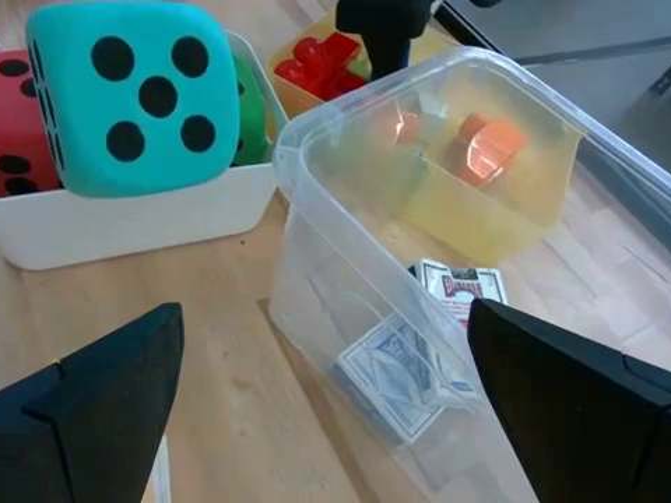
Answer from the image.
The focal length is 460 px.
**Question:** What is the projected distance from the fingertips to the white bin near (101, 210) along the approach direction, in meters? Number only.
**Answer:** 0.148

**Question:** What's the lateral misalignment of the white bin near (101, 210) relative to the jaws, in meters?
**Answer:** 0.118 to the left

